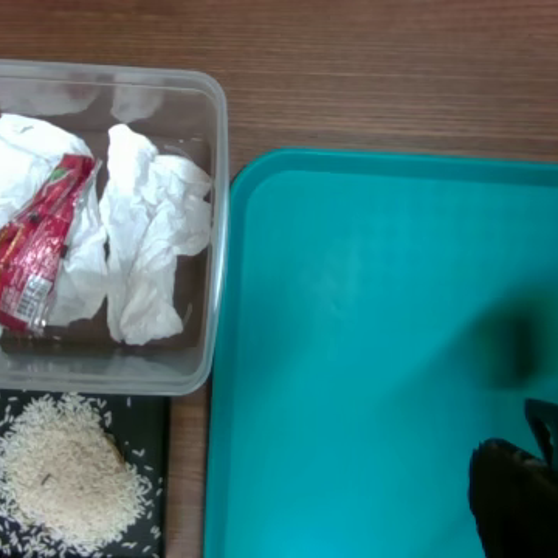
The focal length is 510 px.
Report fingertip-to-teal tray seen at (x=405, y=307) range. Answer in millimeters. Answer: 312 mm
